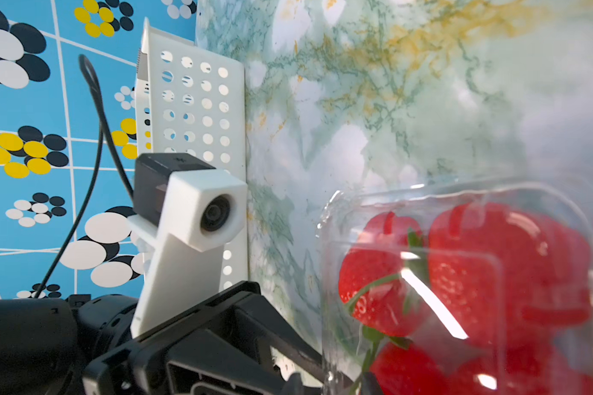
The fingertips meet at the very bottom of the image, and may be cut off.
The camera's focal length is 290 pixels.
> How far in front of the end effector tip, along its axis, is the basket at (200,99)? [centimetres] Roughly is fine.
22 centimetres.
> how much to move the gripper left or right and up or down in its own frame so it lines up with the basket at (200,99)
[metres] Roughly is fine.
Left 0.11 metres; up 0.07 metres.
